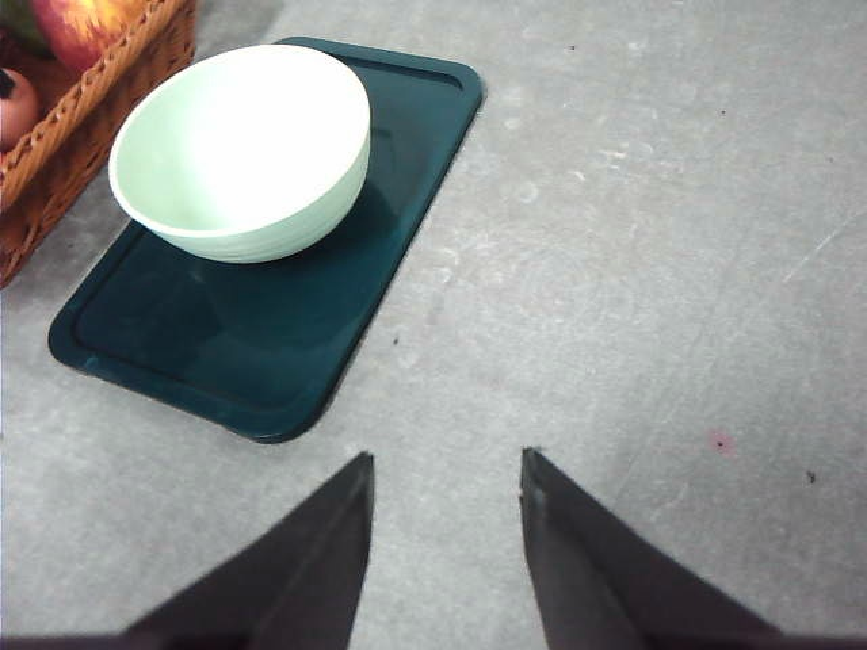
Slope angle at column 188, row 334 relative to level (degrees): 1 deg
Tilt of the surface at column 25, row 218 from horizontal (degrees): 69 deg
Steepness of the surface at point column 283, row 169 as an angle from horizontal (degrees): 27 deg
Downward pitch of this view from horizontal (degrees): 60 deg
